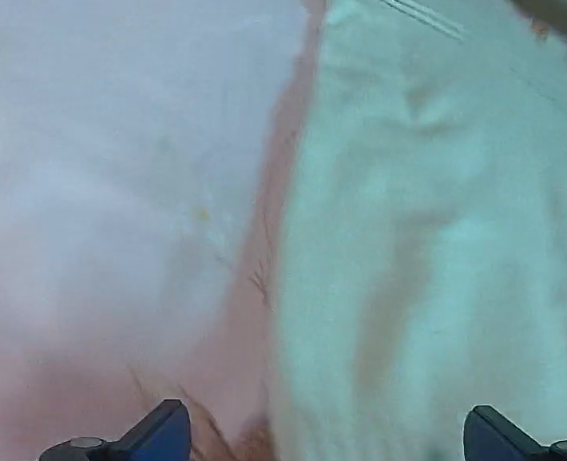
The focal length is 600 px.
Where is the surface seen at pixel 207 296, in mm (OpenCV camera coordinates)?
(-24, 21, 191)

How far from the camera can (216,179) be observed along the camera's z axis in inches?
8.88

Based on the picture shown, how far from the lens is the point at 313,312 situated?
7.93 inches

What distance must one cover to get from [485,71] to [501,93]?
0.082 ft

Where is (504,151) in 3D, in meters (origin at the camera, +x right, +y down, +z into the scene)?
(0.136, -0.051, 0.354)

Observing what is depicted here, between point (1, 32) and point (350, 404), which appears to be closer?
point (350, 404)

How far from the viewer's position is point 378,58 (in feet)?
1.161

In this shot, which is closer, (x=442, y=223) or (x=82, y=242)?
(x=82, y=242)

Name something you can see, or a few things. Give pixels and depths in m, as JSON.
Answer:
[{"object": "pale garment", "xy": [489, 232], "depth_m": 0.284}]

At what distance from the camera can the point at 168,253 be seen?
194 mm

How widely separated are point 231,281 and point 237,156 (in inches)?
2.41

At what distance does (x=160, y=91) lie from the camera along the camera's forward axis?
24.6 cm

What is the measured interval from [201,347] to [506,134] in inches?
10.99

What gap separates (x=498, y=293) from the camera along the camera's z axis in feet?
0.835

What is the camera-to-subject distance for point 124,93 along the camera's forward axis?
234 millimetres

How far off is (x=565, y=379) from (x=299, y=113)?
17.1cm

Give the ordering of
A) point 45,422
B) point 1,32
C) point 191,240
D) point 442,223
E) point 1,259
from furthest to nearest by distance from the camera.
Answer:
1. point 442,223
2. point 1,32
3. point 191,240
4. point 1,259
5. point 45,422

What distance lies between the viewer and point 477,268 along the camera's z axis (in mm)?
259
